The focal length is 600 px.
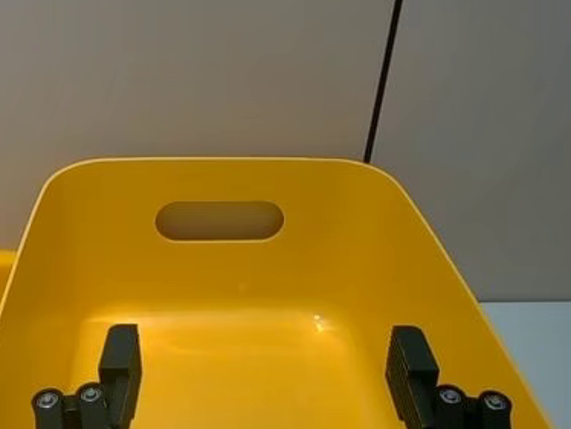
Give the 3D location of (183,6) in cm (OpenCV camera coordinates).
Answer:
(-5.3, -10.7, 30.8)

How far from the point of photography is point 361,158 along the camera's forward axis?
37.7cm

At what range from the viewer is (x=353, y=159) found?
14.85 inches

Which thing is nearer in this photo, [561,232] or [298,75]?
[298,75]

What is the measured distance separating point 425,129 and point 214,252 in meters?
0.151

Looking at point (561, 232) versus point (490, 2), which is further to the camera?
point (561, 232)

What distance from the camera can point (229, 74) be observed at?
13.09 inches

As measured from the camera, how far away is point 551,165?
398 mm

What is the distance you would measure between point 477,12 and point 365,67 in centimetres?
6.4

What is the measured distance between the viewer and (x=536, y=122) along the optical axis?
37.8 centimetres

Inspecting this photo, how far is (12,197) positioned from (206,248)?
12.4cm

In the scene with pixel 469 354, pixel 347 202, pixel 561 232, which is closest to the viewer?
pixel 469 354

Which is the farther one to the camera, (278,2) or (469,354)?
(278,2)

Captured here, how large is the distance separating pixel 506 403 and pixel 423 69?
23.9 centimetres

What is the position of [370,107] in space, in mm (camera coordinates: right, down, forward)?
(49, -62, 358)

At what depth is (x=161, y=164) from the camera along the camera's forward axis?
1.153 ft

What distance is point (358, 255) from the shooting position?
392mm

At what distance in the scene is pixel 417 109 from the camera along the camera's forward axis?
1.188 feet

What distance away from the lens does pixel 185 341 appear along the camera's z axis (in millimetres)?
389

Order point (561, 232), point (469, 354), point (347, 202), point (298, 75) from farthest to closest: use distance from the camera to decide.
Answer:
point (561, 232) → point (347, 202) → point (298, 75) → point (469, 354)

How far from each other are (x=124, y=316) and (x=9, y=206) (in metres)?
0.103

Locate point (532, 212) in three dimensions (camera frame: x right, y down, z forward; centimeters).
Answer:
(16.4, -0.1, 41.9)

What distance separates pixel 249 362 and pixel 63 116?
0.189 metres
